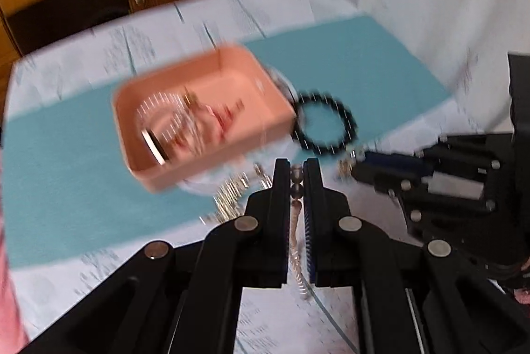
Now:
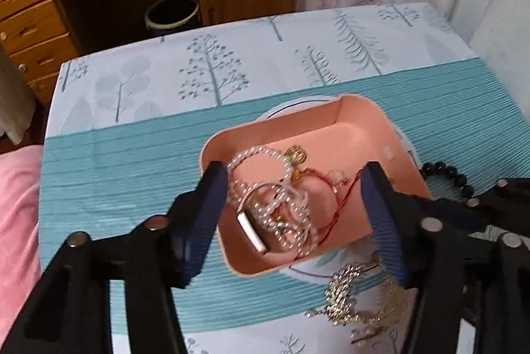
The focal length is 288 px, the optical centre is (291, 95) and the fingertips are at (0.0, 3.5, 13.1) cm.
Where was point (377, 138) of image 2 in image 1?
[252, 77]
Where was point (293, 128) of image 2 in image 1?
[184, 76]
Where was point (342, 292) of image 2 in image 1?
[229, 197]
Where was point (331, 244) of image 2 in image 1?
[216, 156]
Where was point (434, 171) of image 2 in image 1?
[308, 99]
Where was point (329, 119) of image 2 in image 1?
[213, 67]
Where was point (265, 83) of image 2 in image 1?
[169, 53]
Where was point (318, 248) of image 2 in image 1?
[207, 159]
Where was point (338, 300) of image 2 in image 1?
[226, 204]
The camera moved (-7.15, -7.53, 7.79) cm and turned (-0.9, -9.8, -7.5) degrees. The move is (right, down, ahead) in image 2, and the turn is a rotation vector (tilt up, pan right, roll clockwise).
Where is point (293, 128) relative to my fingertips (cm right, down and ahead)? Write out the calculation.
Match in image 1: (184, 76)
Lens distortion: small
With the camera's turn undone = (184, 76) rotated by (0.9, 9.8, 7.5) degrees = (240, 62)
Parallax in y = 62 - 128 = -66 px
Pixels from centre = 62 - 95 = -33 px
Depth = (focal length * move down - pixels from centre * move ahead) / parallax = (288 * (-7.53) - (-33) * 7.79) / (-66) = (-2168.64 - (-257.07)) / (-66) = -1911.57 / (-66) = 29.0 cm
Right of the camera = (x - centre x) * depth / focal length = (293 - 291) * 29.0 / 288 = 0.2 cm
Down from the camera = (y - centre y) * depth / focal length = (128 - 95) * 29.0 / 288 = 3.3 cm
Offset = (right, down, depth) - fingertips = (0.2, 3.3, 29.0) - (0.0, 3.5, 13.1) = (0.2, -0.2, 15.9) cm
Between the fingers? no
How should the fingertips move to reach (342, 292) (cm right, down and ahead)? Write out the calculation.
Match in image 1: (229, 197)
Lens distortion: too large to triangulate
Depth ≈ 20.2 cm
Right of the camera ≈ 4.4 cm
Down from the camera ≈ 16.9 cm
Offset = (right, down, depth) - fingertips = (4.4, 16.9, 20.2) - (0.0, 3.5, 13.1) = (4.4, 13.4, 7.1) cm
Between the fingers? no
